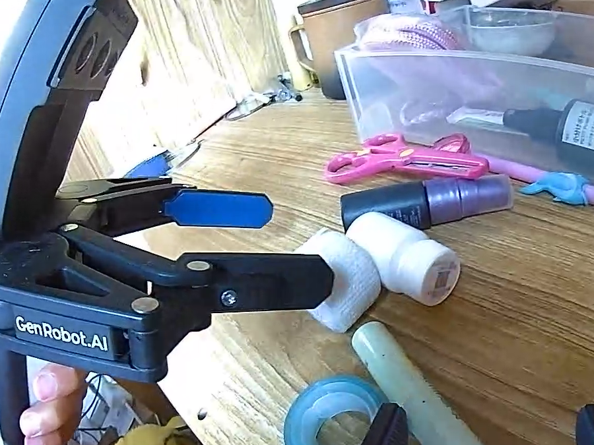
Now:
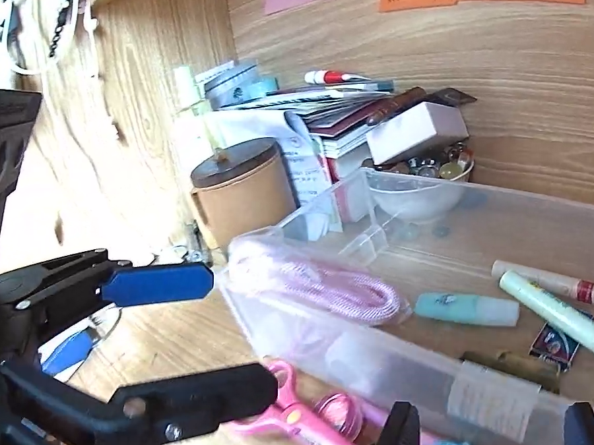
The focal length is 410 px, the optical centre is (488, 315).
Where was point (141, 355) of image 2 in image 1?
[226, 162]
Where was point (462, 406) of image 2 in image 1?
[577, 131]
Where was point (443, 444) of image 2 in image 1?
[554, 174]
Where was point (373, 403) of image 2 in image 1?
[481, 155]
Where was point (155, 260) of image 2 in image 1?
[235, 107]
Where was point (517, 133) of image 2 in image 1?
out of view
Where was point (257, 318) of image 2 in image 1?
[373, 86]
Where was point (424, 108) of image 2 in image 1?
out of view
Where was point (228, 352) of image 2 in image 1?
[324, 143]
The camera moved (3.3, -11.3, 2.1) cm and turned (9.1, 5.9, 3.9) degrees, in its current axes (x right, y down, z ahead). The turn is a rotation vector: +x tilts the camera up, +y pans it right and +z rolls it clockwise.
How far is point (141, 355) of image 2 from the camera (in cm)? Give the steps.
Same point in image 1: (226, 162)
Lens distortion: too large to triangulate
Depth by eye ≈ 27.7 cm
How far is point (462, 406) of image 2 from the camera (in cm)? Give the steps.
Same point in image 1: (577, 131)
Lens distortion: too large to triangulate
Depth by eye ≈ 19.0 cm
